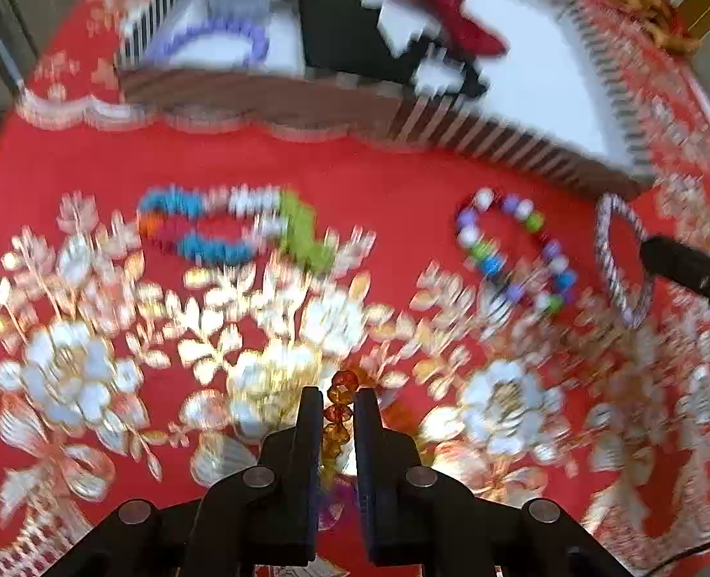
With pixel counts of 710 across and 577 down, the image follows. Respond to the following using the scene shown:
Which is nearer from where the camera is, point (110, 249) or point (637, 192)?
point (110, 249)

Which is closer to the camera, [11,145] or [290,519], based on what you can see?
[290,519]

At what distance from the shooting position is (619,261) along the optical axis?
8.89 inches

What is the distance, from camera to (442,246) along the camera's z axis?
7.71 inches

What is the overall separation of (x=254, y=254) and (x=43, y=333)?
10.9cm

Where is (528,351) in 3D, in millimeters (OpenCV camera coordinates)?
(90, 32, 191)

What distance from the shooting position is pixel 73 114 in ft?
0.560

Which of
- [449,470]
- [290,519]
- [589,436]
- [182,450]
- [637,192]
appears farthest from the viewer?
[637,192]

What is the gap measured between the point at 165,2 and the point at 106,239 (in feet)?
0.507

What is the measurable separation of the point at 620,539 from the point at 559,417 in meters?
0.107

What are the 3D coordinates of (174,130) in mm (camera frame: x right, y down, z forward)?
(-93, -84, 184)

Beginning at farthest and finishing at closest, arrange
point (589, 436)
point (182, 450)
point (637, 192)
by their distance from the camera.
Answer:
point (637, 192) → point (589, 436) → point (182, 450)

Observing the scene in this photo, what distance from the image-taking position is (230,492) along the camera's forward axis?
2.71 inches

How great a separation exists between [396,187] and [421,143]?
0.034 metres

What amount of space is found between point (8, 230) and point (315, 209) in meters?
0.162

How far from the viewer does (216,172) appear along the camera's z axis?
182 mm

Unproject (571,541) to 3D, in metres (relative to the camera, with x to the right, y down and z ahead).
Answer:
(0.040, 0.045, 0.054)

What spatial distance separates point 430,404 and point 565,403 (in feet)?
0.268

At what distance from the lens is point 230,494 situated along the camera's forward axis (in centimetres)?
6.8

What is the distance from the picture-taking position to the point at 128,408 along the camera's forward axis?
145 millimetres

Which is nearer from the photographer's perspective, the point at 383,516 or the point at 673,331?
the point at 383,516

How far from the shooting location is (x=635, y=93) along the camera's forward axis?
30.6 cm

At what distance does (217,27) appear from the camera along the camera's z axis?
20.2cm
